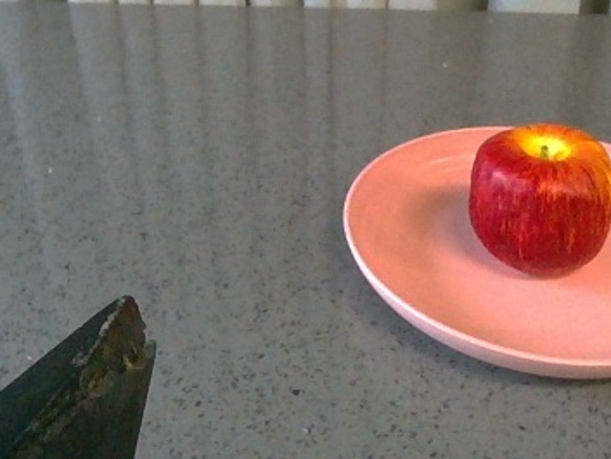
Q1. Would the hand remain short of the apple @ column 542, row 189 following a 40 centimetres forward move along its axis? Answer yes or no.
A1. no

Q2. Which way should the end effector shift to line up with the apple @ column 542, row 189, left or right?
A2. right

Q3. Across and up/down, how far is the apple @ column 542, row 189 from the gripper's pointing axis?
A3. right 7.1 centimetres; down 9.3 centimetres

